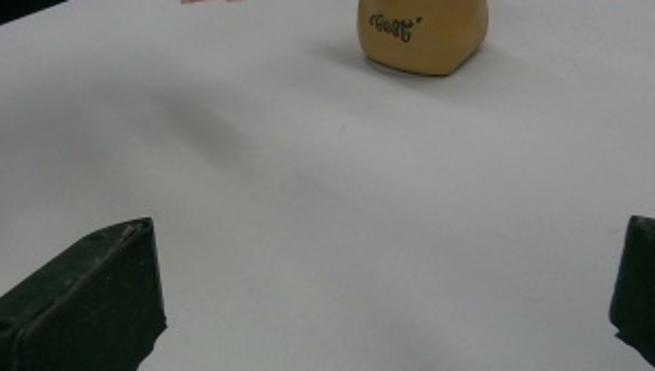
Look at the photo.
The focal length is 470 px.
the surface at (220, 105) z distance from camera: 31.3cm
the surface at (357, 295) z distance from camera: 18.4cm
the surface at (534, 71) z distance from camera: 28.0cm
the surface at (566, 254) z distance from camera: 18.0cm
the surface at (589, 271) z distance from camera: 17.3cm
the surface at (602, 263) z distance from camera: 17.4cm
